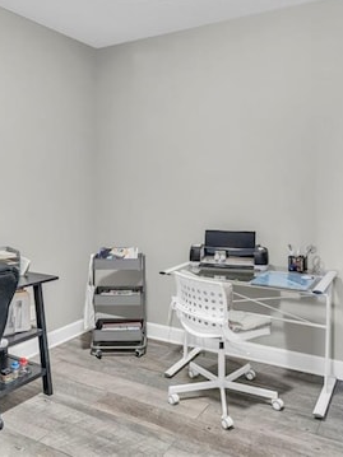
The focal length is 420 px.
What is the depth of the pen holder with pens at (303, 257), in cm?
295.0
